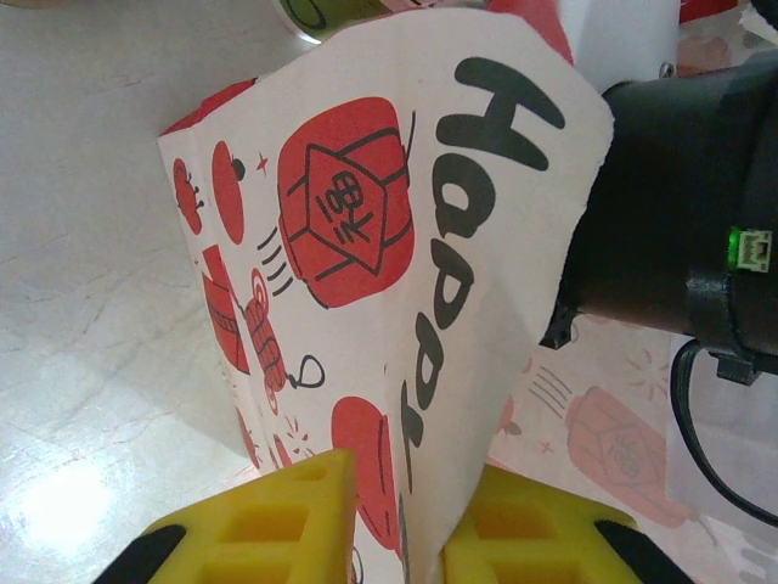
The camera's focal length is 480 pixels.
- Looking at the image, how far left or right of the fingertips is the red bag near (353,219)?
- 0.8 centimeters to the left.
- quick one: wrist camera frame, up or down for the fingers to point at the red bag near (353,219)
1: down
2: up
- 2
- How far forward until the jaws are level with the red bag near (353,219)?
1: 1.7 centimeters
2: 4.6 centimeters
3: 2.8 centimeters
4: 7.7 centimeters
- 2
